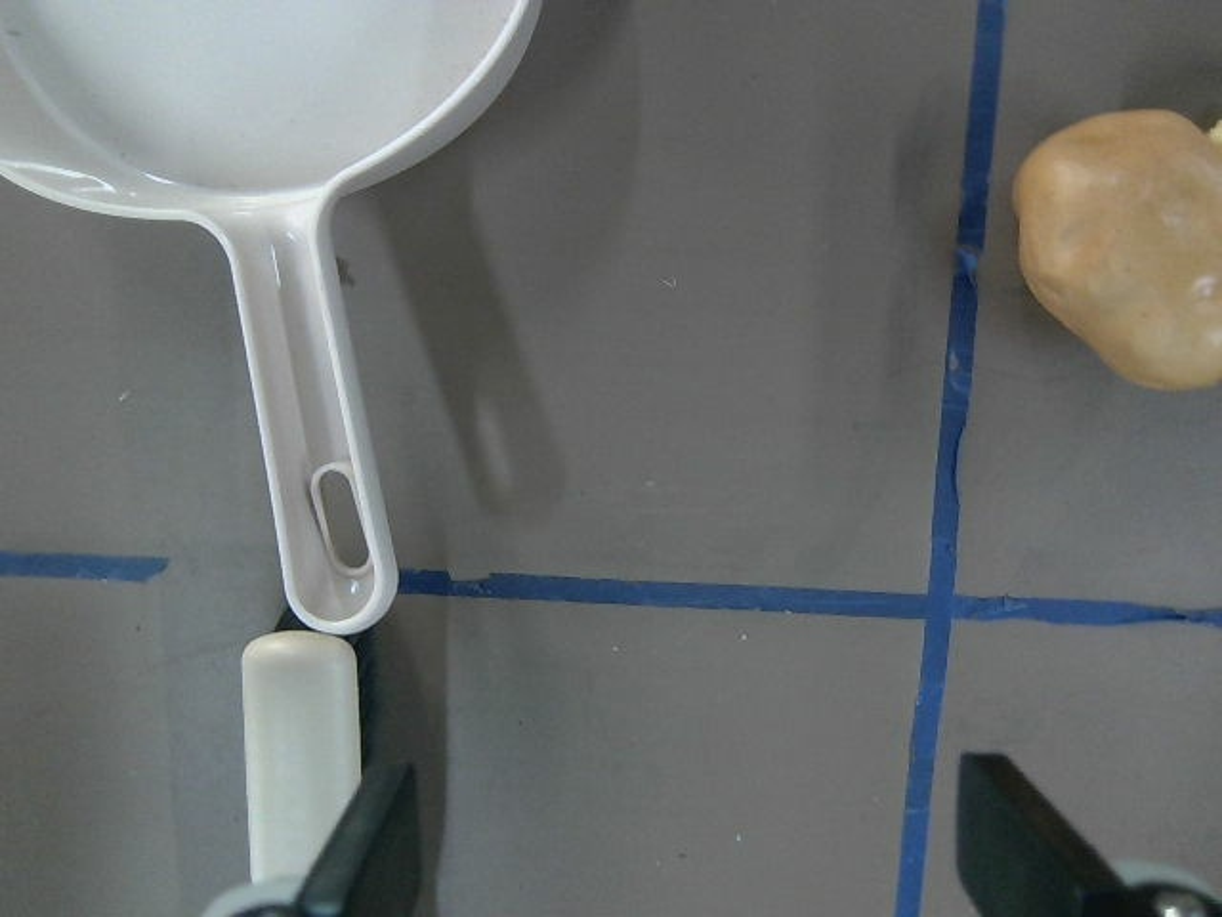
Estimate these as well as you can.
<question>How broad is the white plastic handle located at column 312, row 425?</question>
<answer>Approx. 0.029 meters.</answer>
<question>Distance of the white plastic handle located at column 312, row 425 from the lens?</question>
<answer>Approx. 0.265 meters.</answer>
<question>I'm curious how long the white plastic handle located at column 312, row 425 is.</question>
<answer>Approx. 0.127 meters.</answer>
